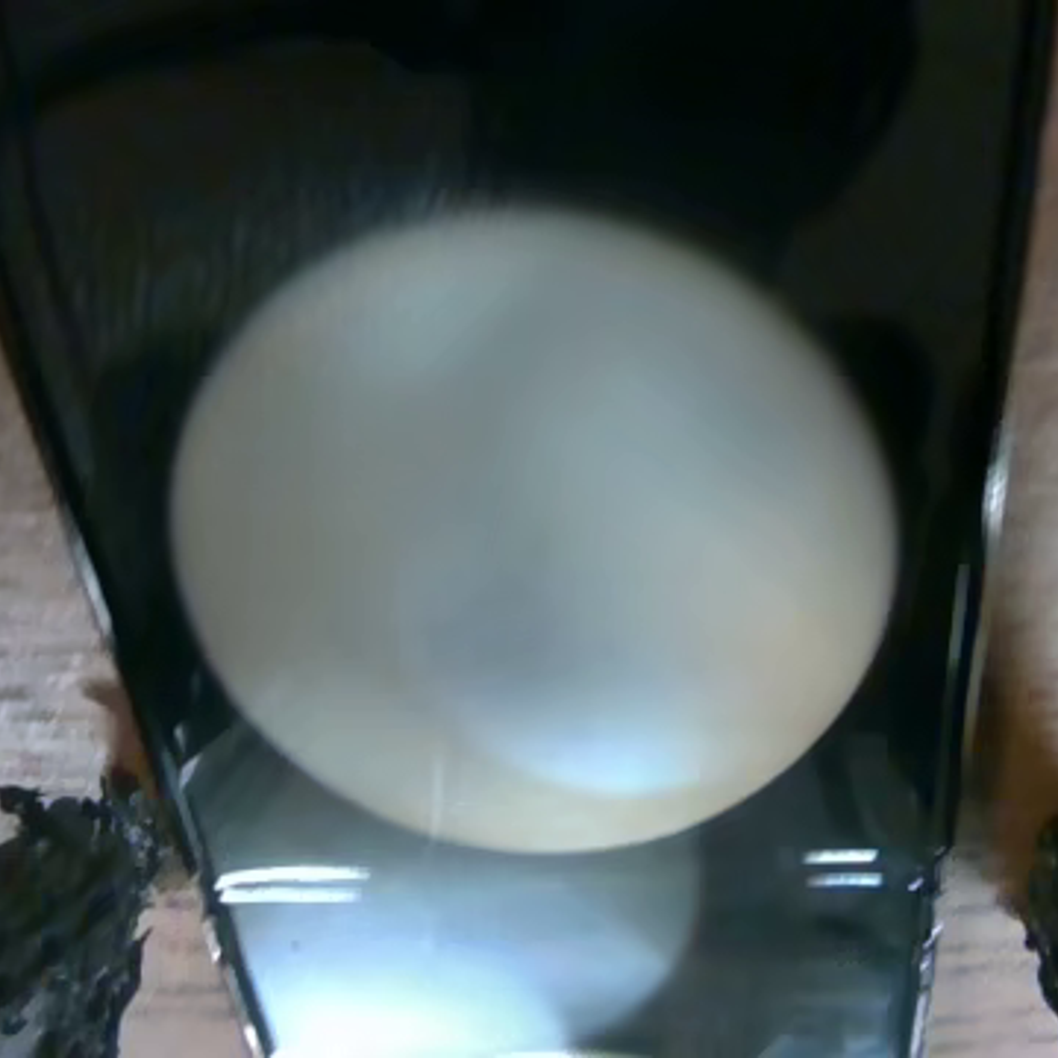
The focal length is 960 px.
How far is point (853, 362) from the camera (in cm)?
7.2
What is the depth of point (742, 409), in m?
0.072
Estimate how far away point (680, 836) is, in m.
0.090
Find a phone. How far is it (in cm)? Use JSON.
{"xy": [183, 142], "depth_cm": 6.7}
